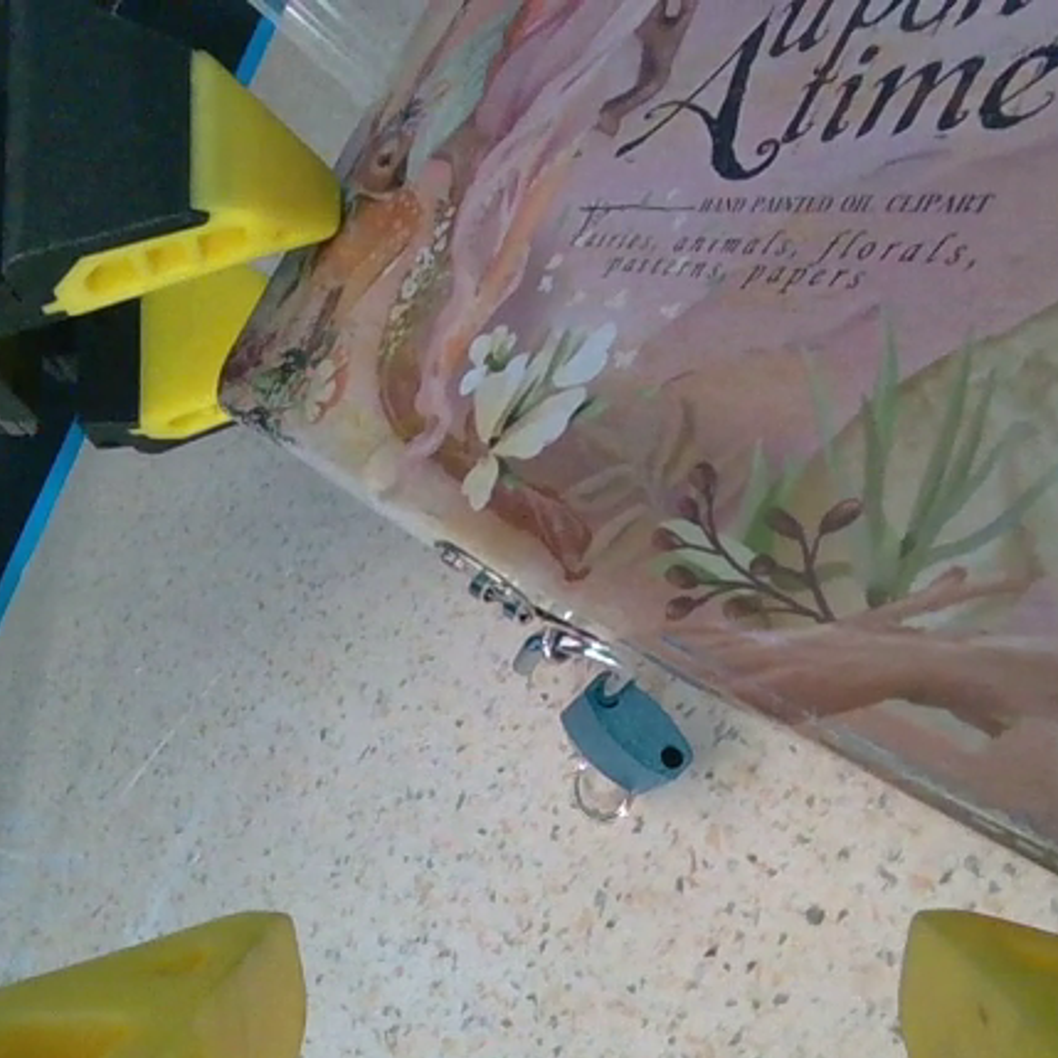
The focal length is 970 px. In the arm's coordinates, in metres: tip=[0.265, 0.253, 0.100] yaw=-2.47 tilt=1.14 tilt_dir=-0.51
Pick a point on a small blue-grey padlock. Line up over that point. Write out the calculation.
Small blue-grey padlock: pixel (627, 733)
Spot straight below the gripper: (637, 968)
Offset right in the picture ≈ -0.047 m
Offset up in the picture ≈ 0.059 m
Picture right, in the arm's axes = (cos(yaw), sin(yaw)) = (cos(-2.47), sin(-2.47)) = (-0.783, -0.622)
Picture up, in the arm's axes = (-sin(yaw), cos(yaw)) = (0.622, -0.783)
Move = offset right × picture right + offset up × picture up = -0.047 × (-0.783, -0.622) + 0.059 × (0.622, -0.783) = (0.073, -0.017) m
Target = tip + move = (0.265, 0.253) + (0.073, -0.017) = (0.338, 0.236) m
Distance to move = √(0.073² + (-0.017)²) = 0.075 m
Lined up before the move (within 0.02 m)? 0.075 ≥ 0.02, so no
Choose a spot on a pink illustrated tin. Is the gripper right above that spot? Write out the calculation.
Pink illustrated tin: pixel (977, 321)
Spot straight below the gripper: (637, 968)
Offset right in the picture ≈ 0.048 m
Offset up in the picture ≈ 0.056 m
Picture right, in the arm's axes = (cos(yaw), sin(yaw)) = (cos(-2.47), sin(-2.47)) = (-0.783, -0.622)
Picture up, in the arm's axes = (-sin(yaw), cos(yaw)) = (0.622, -0.783)
Move = offset right × picture right + offset up × picture up = 0.048 × (-0.783, -0.622) + 0.056 × (0.622, -0.783) = (-0.003, -0.074) m
Target = tip + move = (0.265, 0.253) + (-0.003, -0.074) = (0.262, 0.179) m
Distance to move = √((-0.003)² + (-0.074)²) = 0.074 m
Lined up (within 0.02 m)? 0.074 ≥ 0.02, so no
